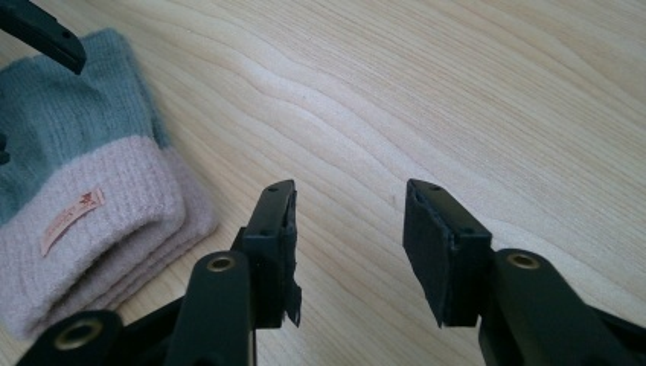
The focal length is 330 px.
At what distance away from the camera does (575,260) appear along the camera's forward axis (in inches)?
5.75

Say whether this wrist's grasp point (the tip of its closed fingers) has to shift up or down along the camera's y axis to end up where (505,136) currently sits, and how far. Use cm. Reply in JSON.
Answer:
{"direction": "up", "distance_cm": 3.0}

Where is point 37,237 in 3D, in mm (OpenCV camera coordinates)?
(-117, 22, 134)

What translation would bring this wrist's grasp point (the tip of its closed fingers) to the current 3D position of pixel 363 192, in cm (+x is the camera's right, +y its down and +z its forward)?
(1.2, -0.1, 5.3)

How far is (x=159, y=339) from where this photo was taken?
2.48 inches

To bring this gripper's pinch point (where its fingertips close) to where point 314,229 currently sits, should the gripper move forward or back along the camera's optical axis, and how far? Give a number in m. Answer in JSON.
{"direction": "forward", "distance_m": 0.048}

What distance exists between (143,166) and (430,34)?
0.559 ft

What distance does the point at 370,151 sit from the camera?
0.172 m

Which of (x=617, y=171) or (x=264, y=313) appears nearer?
(x=264, y=313)

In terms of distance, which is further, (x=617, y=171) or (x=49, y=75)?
(x=49, y=75)

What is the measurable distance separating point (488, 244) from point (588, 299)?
113 mm

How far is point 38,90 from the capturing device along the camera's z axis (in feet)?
0.591

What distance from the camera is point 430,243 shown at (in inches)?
3.17

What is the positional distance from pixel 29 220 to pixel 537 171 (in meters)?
0.230

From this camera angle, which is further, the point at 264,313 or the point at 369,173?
the point at 369,173

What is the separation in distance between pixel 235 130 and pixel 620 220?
0.193 meters

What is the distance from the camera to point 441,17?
198mm

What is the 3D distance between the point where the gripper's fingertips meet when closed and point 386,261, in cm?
5.4

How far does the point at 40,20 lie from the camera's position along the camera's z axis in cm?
14.9

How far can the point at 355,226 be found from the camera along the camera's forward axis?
0.523ft

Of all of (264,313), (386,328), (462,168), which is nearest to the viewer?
(264,313)

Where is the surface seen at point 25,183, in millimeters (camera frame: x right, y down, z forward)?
(-152, 1, 168)

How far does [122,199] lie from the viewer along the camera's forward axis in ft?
0.429

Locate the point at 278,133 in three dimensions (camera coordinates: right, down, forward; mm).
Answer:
(-24, -27, 180)

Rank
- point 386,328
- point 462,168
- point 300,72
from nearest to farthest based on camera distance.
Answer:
point 386,328 < point 462,168 < point 300,72

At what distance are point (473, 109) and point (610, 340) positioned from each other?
0.481 feet

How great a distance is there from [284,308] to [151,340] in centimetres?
2.7
